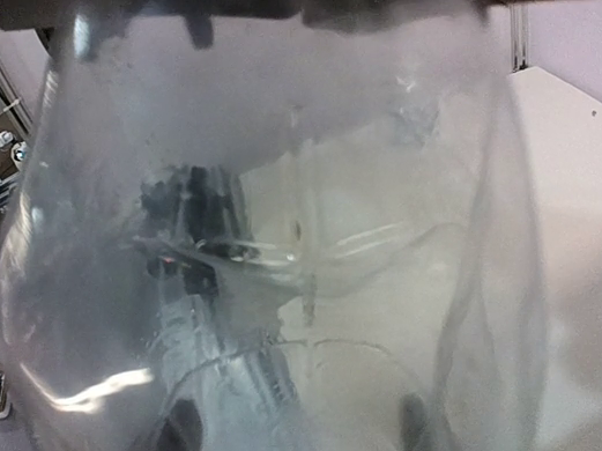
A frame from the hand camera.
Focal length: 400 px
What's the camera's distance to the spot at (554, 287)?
38.7 centimetres.
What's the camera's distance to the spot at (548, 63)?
69.5 centimetres.
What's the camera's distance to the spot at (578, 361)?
31.9 centimetres.
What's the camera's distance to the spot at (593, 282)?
37.0 centimetres.
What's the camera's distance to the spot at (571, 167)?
50.0 centimetres.
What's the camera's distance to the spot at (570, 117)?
57.8 centimetres.
